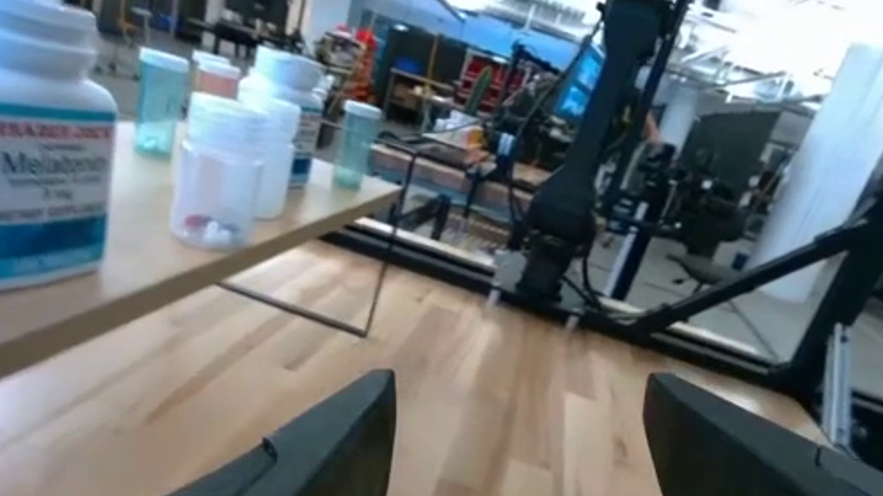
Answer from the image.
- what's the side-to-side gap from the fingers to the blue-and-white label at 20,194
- From here, 6 inches left.
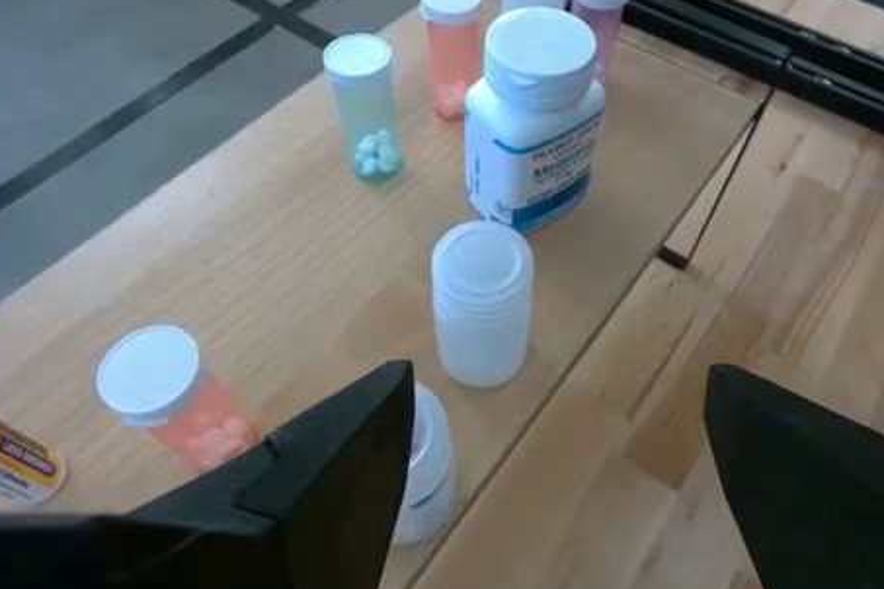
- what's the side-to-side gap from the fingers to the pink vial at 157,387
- From here, 4 inches left.
